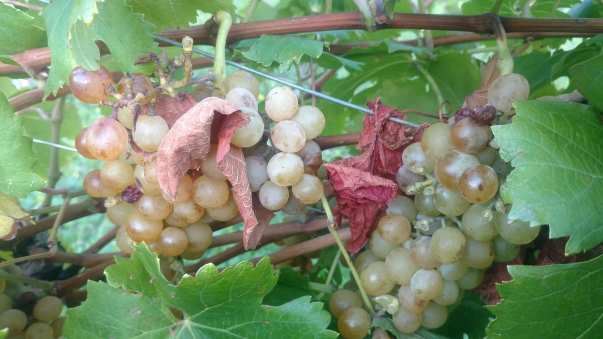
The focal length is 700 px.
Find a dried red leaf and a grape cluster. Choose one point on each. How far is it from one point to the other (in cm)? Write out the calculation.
Dried red leaf: at (359, 199), depth ≈ 32.2 cm
Grape cluster: at (439, 222), depth ≈ 33.8 cm
Difference in the image plane ≈ 4.2 cm
Depth difference = 33.8 − 32.2 = 1.6 cm
Distance = √(difference in the image plane² + depth difference²) = √(4.2² + 1.6²) = 4.5 cm
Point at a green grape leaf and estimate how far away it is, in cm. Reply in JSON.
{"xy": [196, 300], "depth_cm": 31.3}
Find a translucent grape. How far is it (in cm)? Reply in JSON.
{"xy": [515, 229], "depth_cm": 30.4}
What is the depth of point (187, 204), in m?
0.325
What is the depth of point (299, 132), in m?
0.310
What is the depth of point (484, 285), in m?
0.351
